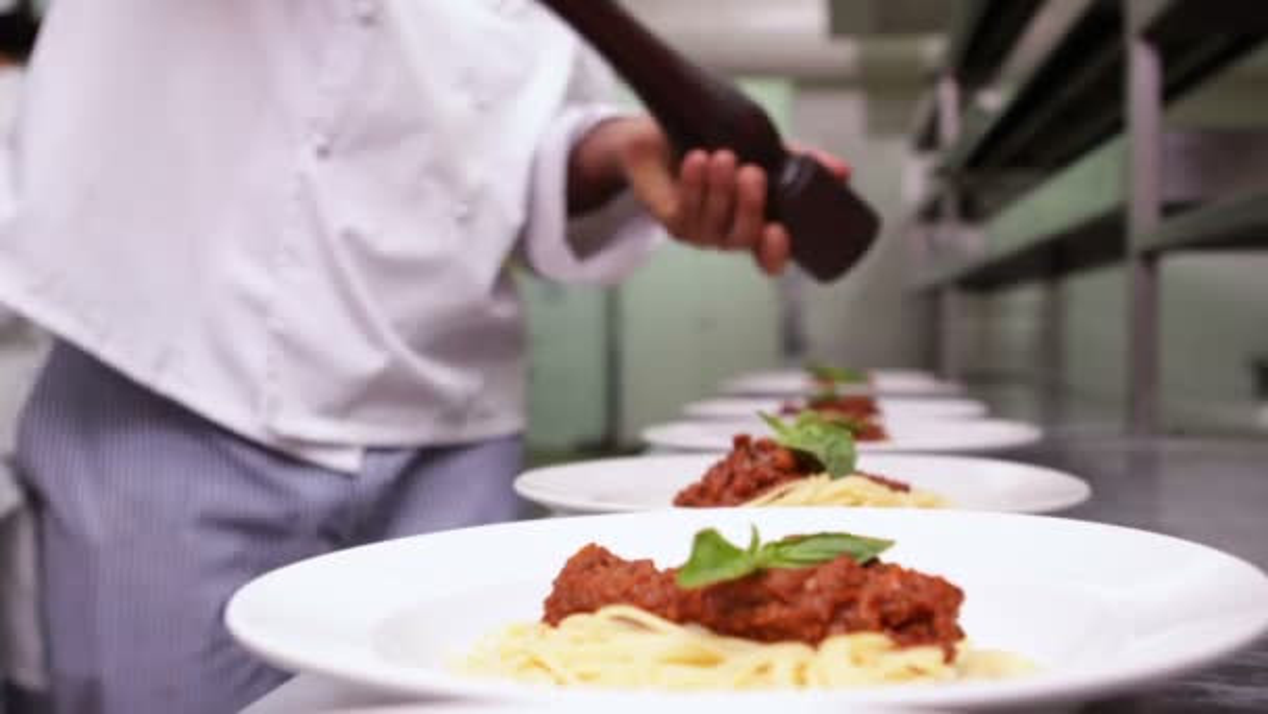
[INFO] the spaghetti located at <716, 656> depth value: 58.2 cm.
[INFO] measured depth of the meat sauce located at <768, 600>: 57.2 cm.
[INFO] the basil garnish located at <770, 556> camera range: 56.2 cm.
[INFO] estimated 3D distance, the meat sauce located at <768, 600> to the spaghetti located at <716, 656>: 2.6 cm.
